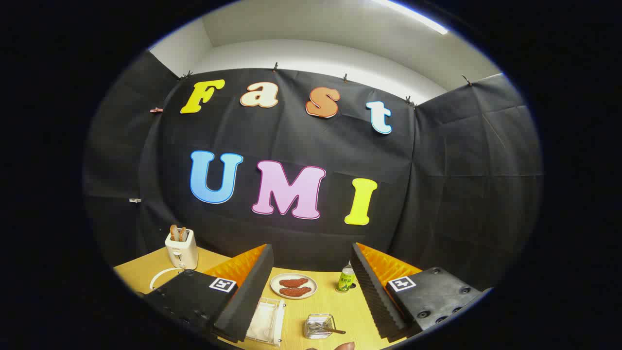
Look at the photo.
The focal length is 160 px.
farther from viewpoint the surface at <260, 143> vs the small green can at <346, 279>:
surface at <260, 143>
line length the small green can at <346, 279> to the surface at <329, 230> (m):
0.36
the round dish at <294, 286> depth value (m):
0.52
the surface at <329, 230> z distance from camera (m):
0.83
